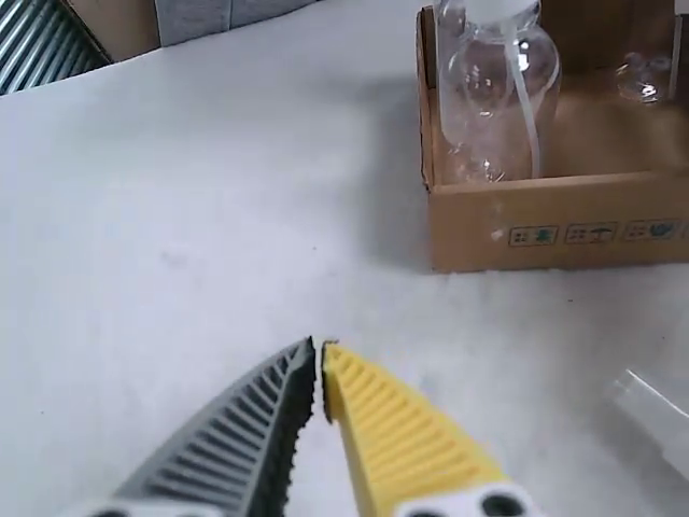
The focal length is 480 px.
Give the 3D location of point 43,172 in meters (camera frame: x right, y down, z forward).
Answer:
(-0.233, -0.068, 0.376)

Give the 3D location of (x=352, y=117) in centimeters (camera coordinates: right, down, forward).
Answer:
(0.4, -10.1, 34.4)

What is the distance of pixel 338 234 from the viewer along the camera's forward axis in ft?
0.927

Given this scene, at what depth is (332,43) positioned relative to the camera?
40.3 cm

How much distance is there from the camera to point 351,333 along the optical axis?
241 mm

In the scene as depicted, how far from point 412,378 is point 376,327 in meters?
0.033

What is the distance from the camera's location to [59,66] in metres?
1.358

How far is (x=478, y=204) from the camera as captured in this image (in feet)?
0.696

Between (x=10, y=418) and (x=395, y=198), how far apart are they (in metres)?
0.236

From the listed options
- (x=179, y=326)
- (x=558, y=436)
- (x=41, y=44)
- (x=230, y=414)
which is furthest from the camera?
(x=41, y=44)

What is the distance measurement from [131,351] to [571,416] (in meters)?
0.216

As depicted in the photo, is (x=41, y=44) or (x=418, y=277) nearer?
(x=418, y=277)

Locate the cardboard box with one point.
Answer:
[560,226]

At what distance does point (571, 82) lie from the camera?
1.078 ft

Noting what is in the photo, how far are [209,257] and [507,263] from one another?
0.169 m

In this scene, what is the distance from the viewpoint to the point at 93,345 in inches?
10.59

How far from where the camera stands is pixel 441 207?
8.57 inches

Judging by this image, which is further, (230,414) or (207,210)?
(207,210)
